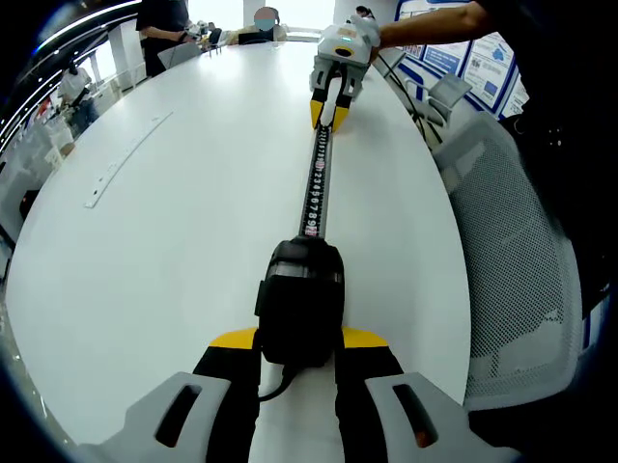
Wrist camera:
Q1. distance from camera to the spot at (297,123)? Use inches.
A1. Estimated at 12.6 inches.

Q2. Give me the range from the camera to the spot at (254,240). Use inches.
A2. 7.9 inches, roughly.

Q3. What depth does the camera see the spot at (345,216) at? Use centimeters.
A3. About 22.7 centimeters.

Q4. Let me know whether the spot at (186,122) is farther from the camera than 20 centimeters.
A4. Yes.

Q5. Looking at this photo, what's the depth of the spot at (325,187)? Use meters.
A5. Approximately 0.241 meters.

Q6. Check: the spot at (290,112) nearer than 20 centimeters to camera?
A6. No.

